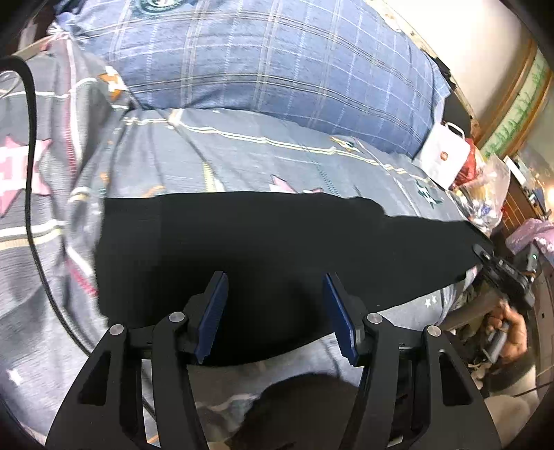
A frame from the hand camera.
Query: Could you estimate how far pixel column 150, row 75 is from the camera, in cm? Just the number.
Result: 28.0
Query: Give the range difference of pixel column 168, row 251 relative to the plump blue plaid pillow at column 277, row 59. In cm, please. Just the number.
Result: -21.9
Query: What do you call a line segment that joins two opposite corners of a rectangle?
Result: It is called a diagonal.
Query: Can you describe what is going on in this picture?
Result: Black gripper jaws are in front of a piece of dark cloth spread on a patterned bed, while a person's hand and another device are visible at the right.
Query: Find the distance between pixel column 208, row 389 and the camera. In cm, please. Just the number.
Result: 11.8
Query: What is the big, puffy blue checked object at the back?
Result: It is a plaid pillow.
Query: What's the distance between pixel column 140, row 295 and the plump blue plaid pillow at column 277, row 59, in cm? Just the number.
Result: 48.0
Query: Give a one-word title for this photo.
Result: Bedroom
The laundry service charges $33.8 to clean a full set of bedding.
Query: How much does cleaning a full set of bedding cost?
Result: $33.8
